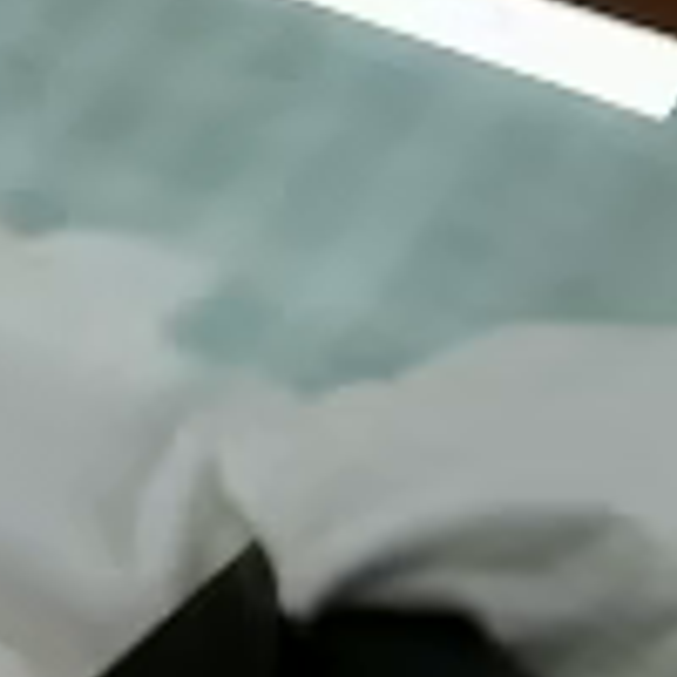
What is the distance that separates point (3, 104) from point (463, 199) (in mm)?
293

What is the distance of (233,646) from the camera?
0.156 metres

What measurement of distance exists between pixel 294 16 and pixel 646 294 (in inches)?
10.46

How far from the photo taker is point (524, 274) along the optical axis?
734mm

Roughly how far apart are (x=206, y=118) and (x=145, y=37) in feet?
0.250

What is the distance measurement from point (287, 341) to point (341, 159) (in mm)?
105

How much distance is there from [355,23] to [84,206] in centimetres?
17.7

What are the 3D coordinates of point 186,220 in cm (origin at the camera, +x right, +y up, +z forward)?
(-8.0, 6.2, 81.0)

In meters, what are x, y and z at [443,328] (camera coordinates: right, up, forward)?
(0.049, 0.005, 0.734)

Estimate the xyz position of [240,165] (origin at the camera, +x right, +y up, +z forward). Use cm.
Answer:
(-5.2, 9.1, 81.5)

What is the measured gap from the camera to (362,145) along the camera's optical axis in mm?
796

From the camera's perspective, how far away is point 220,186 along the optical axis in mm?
813

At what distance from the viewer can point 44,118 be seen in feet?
2.870

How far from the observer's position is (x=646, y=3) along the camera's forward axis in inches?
30.58

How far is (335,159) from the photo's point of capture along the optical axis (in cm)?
79.7

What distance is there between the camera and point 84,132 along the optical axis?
860mm

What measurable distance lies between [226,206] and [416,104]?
0.366 ft

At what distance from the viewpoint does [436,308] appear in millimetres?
741
